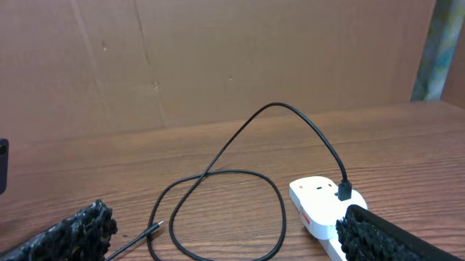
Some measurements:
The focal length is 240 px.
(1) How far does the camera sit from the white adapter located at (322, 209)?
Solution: Roughly 0.258 meters
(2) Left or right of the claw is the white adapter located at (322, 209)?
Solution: Right
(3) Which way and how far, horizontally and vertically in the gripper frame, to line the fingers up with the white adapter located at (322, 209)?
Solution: Right: 0.100 meters; down: 0.116 meters
